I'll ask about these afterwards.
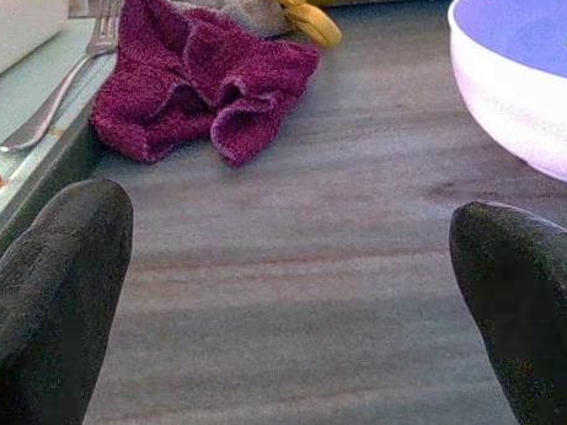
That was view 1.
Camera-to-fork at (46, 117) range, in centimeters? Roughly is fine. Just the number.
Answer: 25
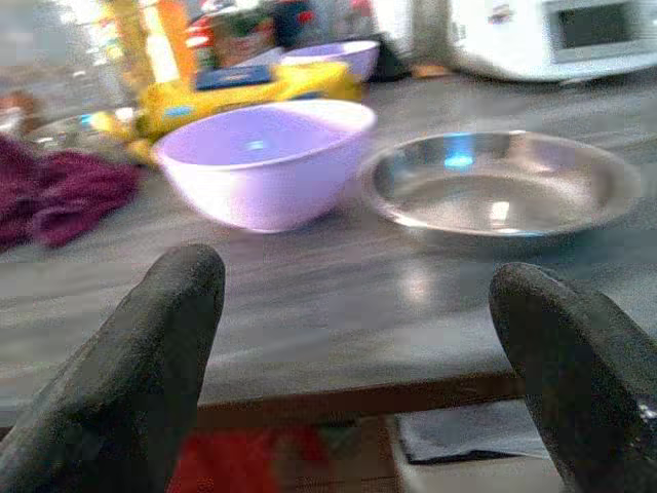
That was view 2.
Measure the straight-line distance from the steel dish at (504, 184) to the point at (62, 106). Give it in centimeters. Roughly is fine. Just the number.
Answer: 71
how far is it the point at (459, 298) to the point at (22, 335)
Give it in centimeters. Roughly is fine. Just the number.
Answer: 23
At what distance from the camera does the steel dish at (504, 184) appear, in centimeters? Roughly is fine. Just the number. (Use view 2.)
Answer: 28
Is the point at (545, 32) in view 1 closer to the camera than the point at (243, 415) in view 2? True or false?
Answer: false
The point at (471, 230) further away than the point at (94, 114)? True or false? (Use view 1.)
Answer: false
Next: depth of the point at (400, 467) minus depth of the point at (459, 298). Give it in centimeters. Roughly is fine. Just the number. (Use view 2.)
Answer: 43
